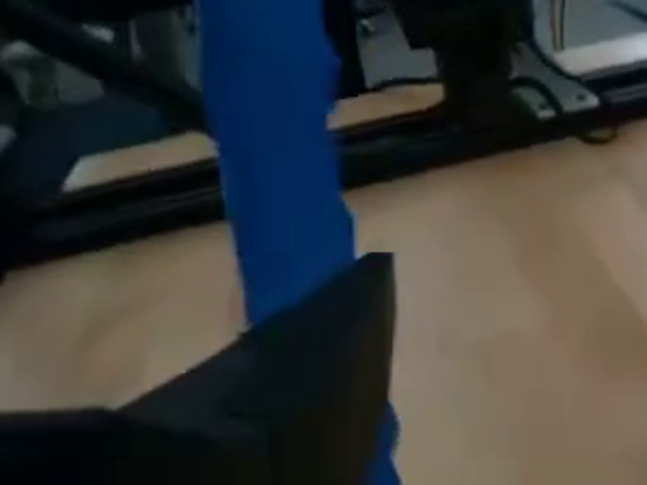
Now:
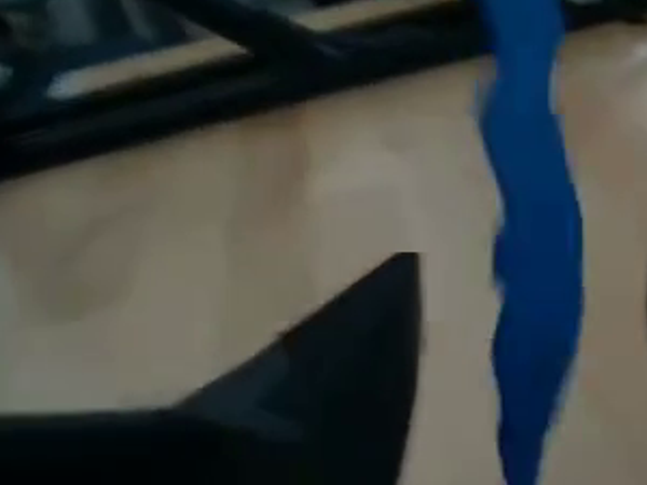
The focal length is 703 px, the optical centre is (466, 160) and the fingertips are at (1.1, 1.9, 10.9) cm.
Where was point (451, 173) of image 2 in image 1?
[423, 281]
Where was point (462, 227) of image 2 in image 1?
[435, 324]
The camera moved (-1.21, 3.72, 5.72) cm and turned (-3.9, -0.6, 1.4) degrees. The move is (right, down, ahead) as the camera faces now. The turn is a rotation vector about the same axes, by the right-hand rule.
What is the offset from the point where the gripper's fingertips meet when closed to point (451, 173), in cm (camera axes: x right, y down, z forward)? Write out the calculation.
In image 1: (423, 281)
Lens distortion: small
Corrected for the turn = (423, 281) rotated by (3.9, 0.6, -1.4) degrees = (433, 233)
Parallax in y = 233 - 173 = 60 px
Pixels from centre = 233 - 160 = 73 px
Depth = (focal length * move down - pixels from centre * move ahead) / parallax = (703 * 3.72 - 73 * 5.72) / 60 = (2615.16 - 417.56) / 60 = 2197.6 / 60 = 36.6 cm
Right of the camera = (x - centre x) * depth / focal length = (451 - 466) * 36.6 / 703 = -0.8 cm
Down from the camera = (y - centre y) * depth / focal length = (173 - 160) * 36.6 / 703 = 0.7 cm
From the fingertips = (right, down, depth) - fingertips = (-0.8, 0.7, 36.6) - (1.1, 1.9, 10.9) = (-1.9, -1.2, 25.7) cm
If I closed now, would that point be between the fingertips? no
